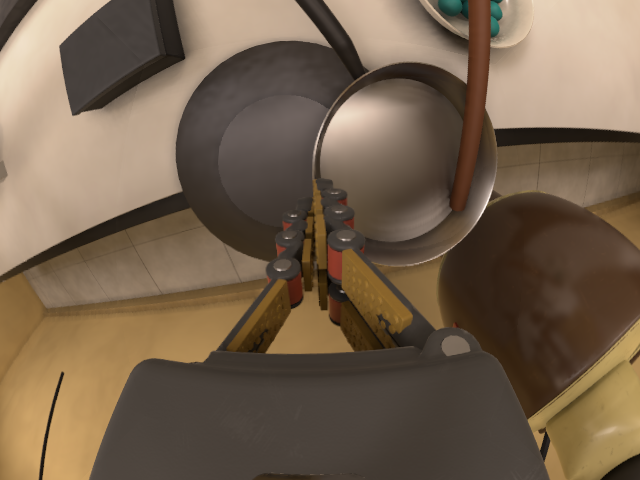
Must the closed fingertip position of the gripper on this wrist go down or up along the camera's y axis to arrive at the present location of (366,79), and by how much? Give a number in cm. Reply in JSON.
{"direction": "up", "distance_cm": 14.5}

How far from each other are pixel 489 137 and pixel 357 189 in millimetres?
186

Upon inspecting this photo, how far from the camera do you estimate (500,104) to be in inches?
10.52

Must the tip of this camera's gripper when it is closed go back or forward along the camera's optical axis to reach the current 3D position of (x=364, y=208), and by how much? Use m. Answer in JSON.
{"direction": "forward", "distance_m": 0.147}

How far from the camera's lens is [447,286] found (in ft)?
1.326

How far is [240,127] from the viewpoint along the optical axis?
0.881 feet

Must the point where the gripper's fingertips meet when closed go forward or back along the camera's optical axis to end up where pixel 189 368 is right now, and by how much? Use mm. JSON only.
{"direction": "back", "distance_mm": 121}

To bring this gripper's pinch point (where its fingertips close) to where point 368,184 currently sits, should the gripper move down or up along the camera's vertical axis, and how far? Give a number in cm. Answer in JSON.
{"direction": "up", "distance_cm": 5.3}

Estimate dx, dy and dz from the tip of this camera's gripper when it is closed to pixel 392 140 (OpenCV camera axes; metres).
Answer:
(0.088, -0.103, 0.113)

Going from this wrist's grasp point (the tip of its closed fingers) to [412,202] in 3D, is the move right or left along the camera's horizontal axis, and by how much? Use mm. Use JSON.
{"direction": "right", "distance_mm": 124}

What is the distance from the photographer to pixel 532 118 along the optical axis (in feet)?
0.890

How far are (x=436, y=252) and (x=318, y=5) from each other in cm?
31.1

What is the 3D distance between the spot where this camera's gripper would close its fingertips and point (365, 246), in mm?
162

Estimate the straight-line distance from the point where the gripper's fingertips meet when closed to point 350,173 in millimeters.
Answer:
145

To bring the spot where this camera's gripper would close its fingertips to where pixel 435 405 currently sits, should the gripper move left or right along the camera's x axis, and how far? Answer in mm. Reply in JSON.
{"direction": "right", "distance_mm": 24}

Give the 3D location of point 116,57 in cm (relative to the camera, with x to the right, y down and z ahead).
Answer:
(-22.7, -20.4, 17.4)

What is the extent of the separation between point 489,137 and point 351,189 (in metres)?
0.193

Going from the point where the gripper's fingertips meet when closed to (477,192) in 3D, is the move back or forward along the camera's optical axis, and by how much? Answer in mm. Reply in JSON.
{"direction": "forward", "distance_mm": 138}

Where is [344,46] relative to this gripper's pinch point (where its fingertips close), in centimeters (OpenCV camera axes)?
(2.5, -15.7, 1.5)

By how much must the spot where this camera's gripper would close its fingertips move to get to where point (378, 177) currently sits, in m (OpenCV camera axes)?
(0.073, -0.061, 0.132)
